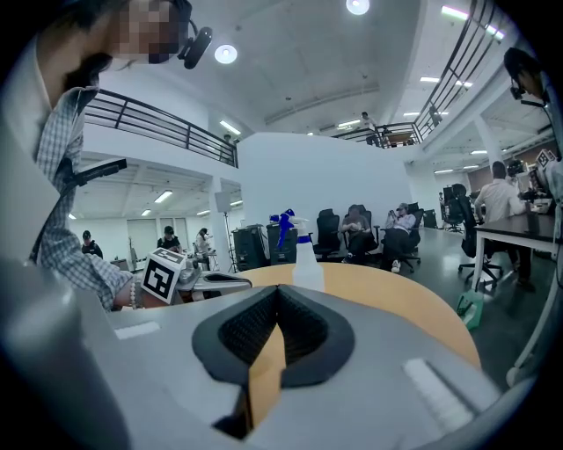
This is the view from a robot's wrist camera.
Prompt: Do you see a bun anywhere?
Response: no

